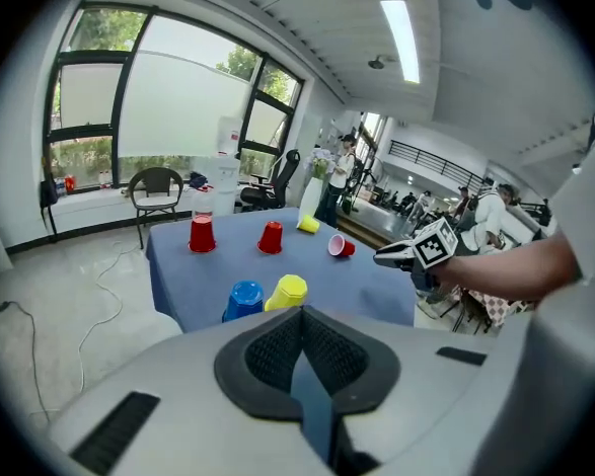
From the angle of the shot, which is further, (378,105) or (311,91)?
(378,105)

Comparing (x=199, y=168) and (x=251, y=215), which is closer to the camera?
(x=251, y=215)

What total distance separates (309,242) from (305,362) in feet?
1.33

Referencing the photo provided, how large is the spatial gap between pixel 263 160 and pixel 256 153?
0.665 ft

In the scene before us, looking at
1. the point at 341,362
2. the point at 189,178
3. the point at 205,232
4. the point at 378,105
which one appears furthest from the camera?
the point at 378,105

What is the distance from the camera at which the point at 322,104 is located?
246.2 cm

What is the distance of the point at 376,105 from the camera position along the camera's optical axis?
244.6cm

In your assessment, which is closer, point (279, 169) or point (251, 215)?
point (251, 215)

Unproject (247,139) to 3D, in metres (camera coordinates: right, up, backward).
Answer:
(-0.841, 1.656, -2.228)

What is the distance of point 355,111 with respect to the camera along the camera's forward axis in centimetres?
330.8

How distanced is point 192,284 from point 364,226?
3.10 m

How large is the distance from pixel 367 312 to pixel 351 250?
0.23 metres

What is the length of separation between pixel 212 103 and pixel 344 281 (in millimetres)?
2575

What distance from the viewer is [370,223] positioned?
3235 millimetres

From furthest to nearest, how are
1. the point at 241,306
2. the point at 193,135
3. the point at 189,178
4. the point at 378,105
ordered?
the point at 378,105 → the point at 189,178 → the point at 193,135 → the point at 241,306

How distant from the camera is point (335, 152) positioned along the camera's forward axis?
282.8 centimetres

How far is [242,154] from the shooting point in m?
2.39

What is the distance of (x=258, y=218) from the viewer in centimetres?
62.5

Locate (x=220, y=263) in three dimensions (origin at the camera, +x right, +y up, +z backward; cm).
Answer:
(-18.5, -6.3, -34.4)

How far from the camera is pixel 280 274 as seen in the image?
0.37 metres

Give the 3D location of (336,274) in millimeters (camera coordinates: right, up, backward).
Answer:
(113, -110, -437)

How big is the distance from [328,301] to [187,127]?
2.46m

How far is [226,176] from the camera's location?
167.3 cm
